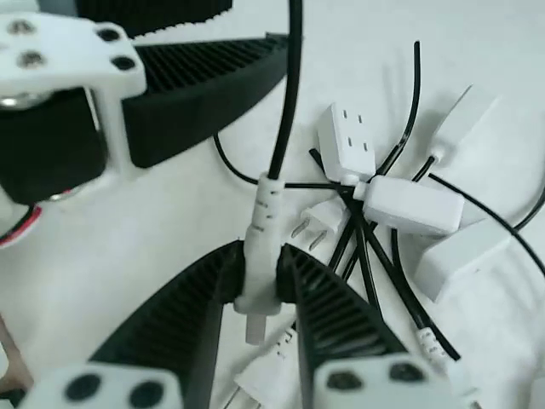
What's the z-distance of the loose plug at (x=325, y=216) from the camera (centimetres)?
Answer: 23.3
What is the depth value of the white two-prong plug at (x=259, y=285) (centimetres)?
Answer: 12.4
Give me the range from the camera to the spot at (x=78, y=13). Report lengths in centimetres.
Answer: 11.4
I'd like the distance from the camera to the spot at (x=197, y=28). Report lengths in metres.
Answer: 0.311
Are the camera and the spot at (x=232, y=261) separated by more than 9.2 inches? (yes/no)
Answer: No.
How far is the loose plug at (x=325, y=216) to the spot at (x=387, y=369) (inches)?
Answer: 6.2
